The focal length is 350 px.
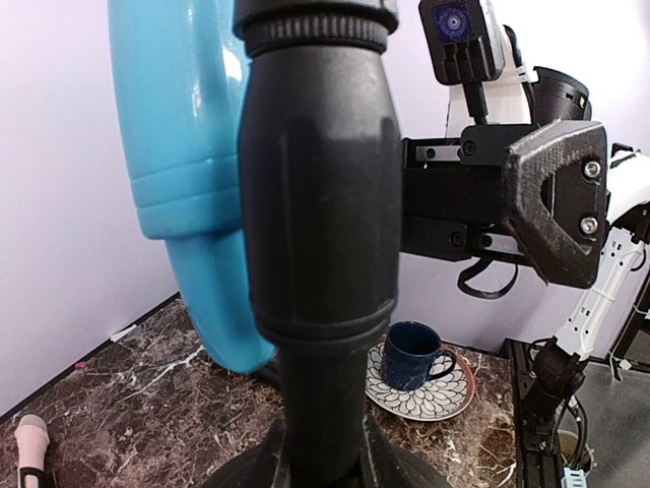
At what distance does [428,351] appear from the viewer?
53.3cm

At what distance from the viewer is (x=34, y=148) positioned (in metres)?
0.37

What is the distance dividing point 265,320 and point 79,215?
0.57m

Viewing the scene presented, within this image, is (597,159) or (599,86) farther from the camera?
(599,86)

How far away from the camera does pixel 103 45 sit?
0.42 meters

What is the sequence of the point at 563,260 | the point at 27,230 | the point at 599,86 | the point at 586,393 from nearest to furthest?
the point at 563,260, the point at 27,230, the point at 599,86, the point at 586,393

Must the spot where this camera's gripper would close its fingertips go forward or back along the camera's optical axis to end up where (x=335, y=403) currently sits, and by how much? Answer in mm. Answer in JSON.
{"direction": "back", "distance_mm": 32}

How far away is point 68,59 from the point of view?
371 mm

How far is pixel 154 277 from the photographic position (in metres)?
0.68

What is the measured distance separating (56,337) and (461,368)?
70.0 centimetres

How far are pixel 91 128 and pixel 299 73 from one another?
1.862ft

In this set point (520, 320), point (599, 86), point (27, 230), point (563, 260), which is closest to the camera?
point (563, 260)

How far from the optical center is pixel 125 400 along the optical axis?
1.444 ft

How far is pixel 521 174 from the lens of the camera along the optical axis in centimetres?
7.6

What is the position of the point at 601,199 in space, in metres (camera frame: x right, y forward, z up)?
(0.106, 0.099, 0.017)

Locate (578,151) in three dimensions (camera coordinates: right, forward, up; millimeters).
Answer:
(88, 91, 31)

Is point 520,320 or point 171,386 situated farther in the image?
point 520,320

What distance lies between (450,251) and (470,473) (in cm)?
41.2

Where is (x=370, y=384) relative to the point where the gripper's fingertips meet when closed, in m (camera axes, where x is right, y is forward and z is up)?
(0.084, 0.436, -0.170)

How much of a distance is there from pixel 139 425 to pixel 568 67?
0.92 metres

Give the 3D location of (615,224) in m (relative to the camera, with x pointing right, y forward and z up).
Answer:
(0.410, 0.354, 0.029)

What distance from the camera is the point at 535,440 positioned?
16.25 inches

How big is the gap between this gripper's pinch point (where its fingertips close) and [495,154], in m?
0.13

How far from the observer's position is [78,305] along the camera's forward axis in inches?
19.78

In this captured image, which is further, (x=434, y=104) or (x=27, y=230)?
(x=434, y=104)

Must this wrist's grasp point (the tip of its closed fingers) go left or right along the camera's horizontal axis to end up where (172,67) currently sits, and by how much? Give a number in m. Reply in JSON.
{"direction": "left", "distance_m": 0.033}

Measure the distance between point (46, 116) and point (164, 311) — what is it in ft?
1.45
